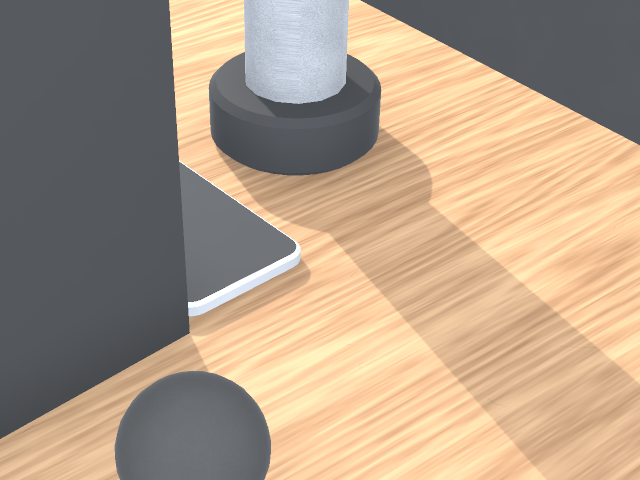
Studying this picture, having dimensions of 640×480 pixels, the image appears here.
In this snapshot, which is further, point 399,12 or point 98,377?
point 399,12

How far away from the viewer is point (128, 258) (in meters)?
0.43

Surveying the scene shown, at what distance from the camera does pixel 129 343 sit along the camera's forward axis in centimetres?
45.5

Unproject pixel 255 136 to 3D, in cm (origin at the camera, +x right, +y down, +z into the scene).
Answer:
(-3.4, -5.4, 57.2)

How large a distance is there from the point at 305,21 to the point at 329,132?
0.06 meters

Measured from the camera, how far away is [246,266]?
506 mm

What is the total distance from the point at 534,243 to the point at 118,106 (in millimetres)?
236

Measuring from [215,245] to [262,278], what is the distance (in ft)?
0.10

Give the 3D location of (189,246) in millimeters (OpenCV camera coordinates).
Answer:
(-62, 3, 518)

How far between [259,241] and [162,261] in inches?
3.30

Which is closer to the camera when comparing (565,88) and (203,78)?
(203,78)

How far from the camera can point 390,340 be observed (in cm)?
47.9

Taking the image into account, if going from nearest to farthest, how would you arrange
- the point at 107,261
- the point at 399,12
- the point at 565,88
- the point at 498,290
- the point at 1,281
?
the point at 1,281, the point at 107,261, the point at 498,290, the point at 565,88, the point at 399,12

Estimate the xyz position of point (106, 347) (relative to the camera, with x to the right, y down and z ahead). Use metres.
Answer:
(-0.087, 0.044, 0.446)

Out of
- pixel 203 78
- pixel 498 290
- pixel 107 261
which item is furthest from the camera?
pixel 203 78

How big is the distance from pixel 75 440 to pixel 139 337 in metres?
0.05

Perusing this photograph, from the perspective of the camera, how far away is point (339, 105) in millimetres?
578

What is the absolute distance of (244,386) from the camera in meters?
0.45

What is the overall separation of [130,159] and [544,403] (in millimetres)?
194

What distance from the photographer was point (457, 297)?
505 millimetres

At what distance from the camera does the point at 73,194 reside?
39.7cm

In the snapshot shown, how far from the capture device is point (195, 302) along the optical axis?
0.48 meters
